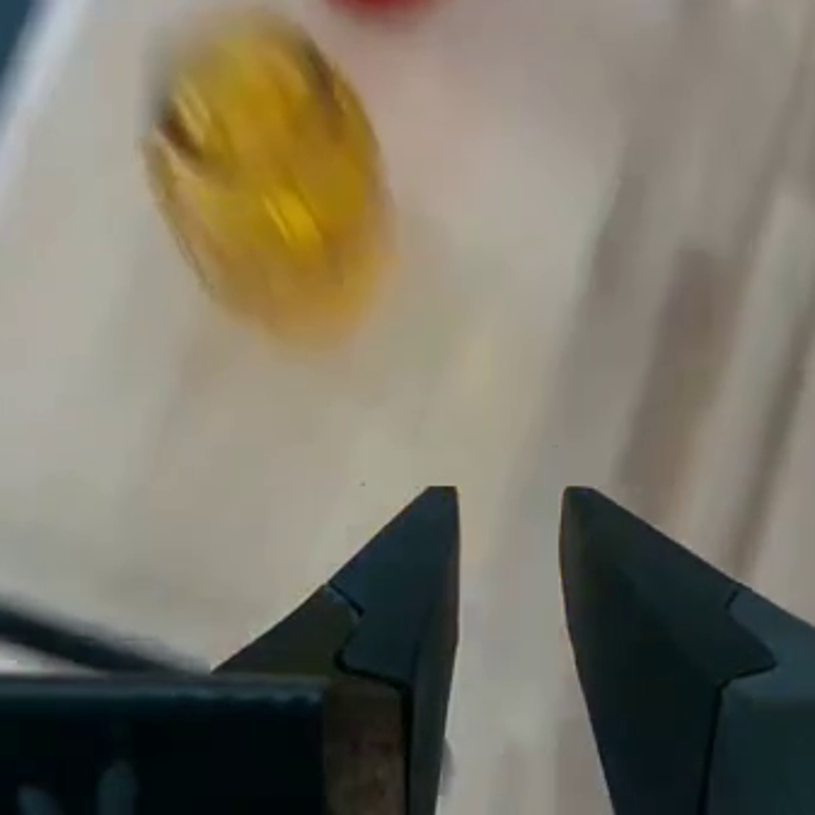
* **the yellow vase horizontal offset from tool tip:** 2.0 in left
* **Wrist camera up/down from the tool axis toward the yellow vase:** up
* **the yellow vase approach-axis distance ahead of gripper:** 3.3 in
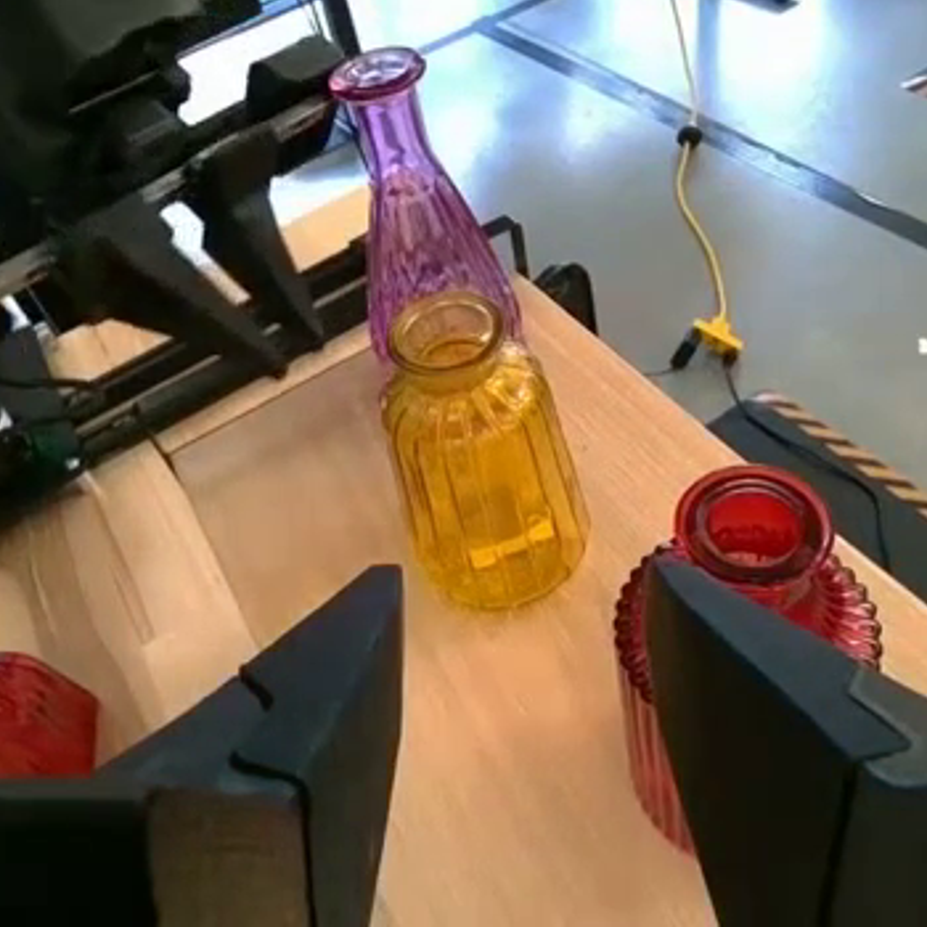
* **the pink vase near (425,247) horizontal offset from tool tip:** 0.8 in left
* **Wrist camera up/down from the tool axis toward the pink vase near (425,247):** up
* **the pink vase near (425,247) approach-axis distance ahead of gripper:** 9.8 in
